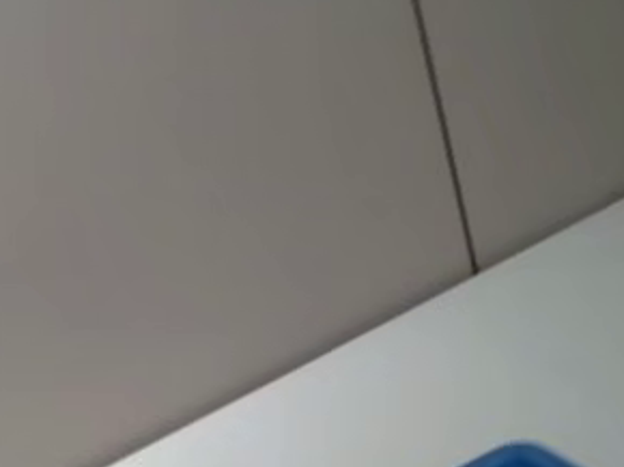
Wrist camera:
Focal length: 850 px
nearer of point (x=46, y=128) and point (x=502, y=93) ... point (x=46, y=128)
nearer of point (x=95, y=164) and point (x=351, y=338) ... point (x=95, y=164)
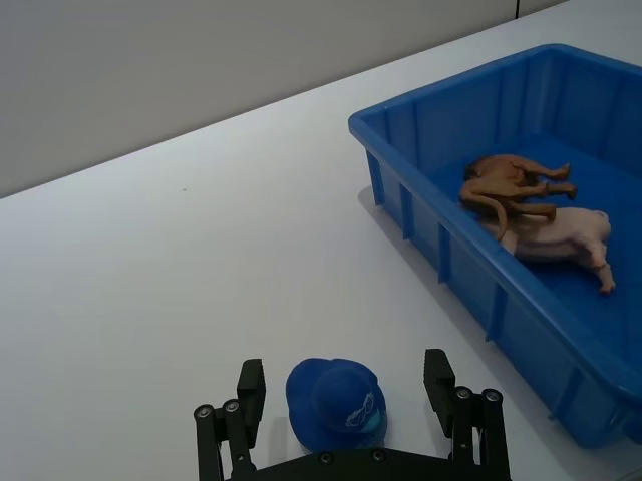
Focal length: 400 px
nearer of point (x=204, y=172) and point (x=185, y=307) ... point (x=185, y=307)
nearer of point (x=84, y=213) and point (x=360, y=90) ... point (x=84, y=213)
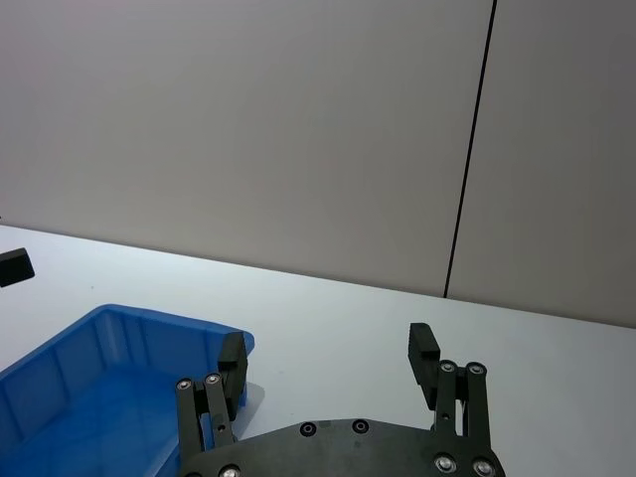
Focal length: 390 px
nearer of point (x=189, y=168) and point (x=554, y=422) ... point (x=554, y=422)
nearer of point (x=360, y=312) and point (x=206, y=223) ... point (x=360, y=312)
